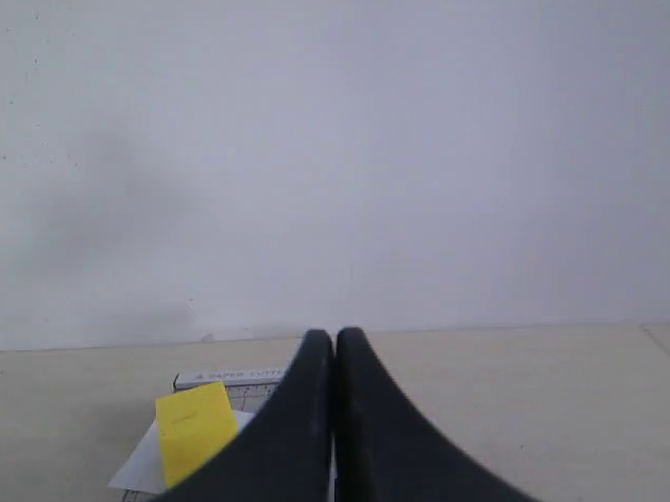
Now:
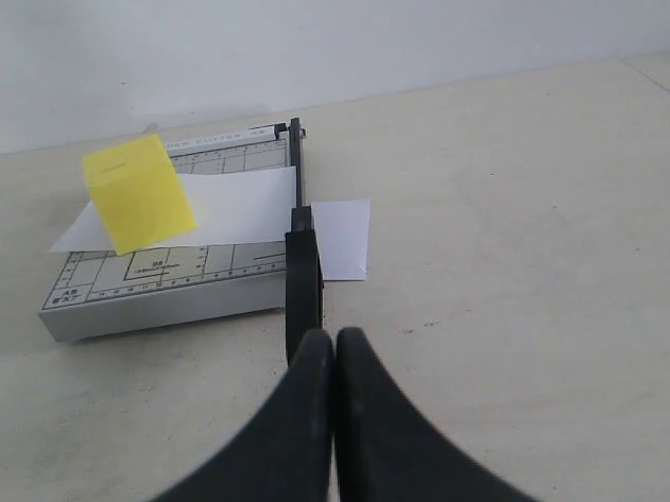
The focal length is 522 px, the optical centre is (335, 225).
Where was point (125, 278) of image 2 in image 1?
out of view
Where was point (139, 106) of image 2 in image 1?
[200, 319]
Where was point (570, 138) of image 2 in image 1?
[595, 412]
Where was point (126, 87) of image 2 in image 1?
[193, 303]
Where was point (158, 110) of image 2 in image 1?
[216, 324]
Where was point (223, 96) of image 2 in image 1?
[275, 317]
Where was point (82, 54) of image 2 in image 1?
[161, 274]
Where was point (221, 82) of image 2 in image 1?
[275, 306]
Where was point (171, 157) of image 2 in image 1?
[226, 387]
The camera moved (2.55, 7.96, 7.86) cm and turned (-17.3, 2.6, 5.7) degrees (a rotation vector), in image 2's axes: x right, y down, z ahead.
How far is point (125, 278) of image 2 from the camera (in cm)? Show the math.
Same point in image 1: out of view, so can't triangulate
Depth: about 37.6 cm
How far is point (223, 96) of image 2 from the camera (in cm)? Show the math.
Same point in image 1: (275, 317)
Lens distortion: small
Without the rotation = (275, 317) rotated by (17.3, -2.6, -5.7) degrees = (253, 165)
Shift in y = 165 - 96 = 69 px
Pixels from centre = 165 - 225 = -60 px
Depth = (focal length * move down - pixels from centre * move ahead) / shift = (522 * 7.96 - (-60) * 7.86) / 69 = (4155.12 - (-471.6)) / 69 = 4626.72 / 69 = 67.1 cm
